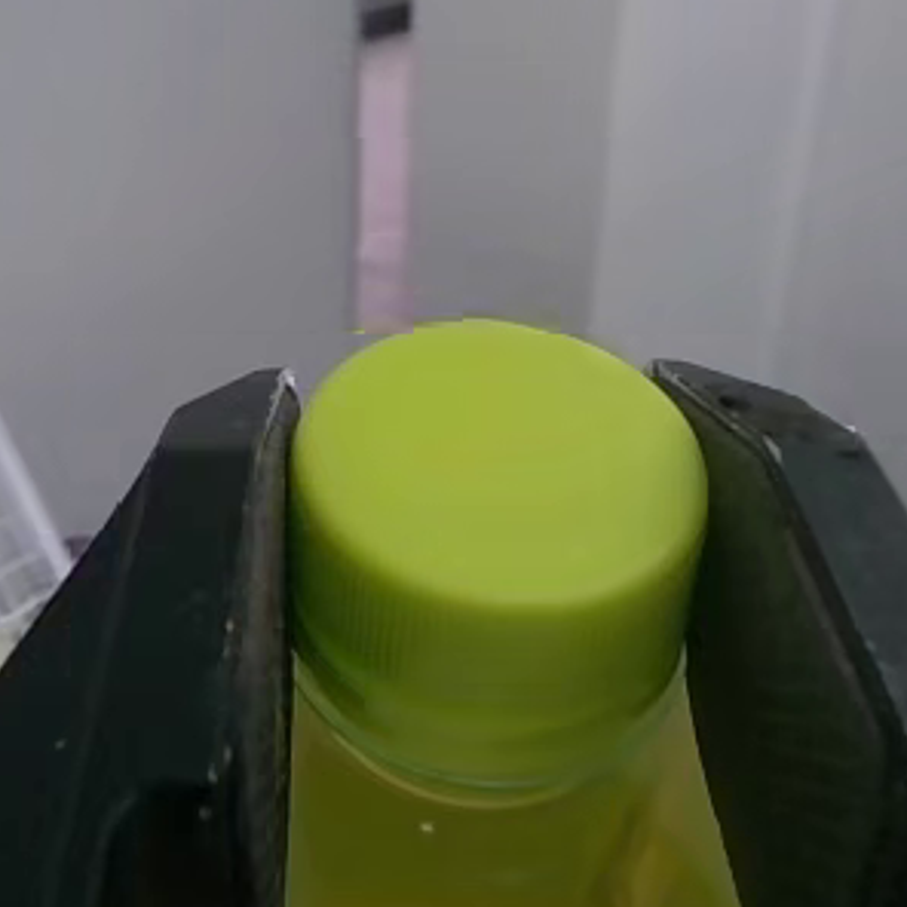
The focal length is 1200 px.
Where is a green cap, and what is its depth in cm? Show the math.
Location: (497, 482)
Endpoints: (489, 783), (504, 324)
Size in the image = √((504 − 489)² + (783 − 324)²) = 459 px
Actual size ≈ 3.3 cm
Distance = focal length × actual size / size in the image = 1200 × 3.3 / 459 = 8.6 cm
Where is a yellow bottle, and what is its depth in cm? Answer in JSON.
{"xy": [504, 834], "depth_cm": 8.7}
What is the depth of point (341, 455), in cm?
8.3
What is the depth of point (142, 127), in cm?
79.9
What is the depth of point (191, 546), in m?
0.069
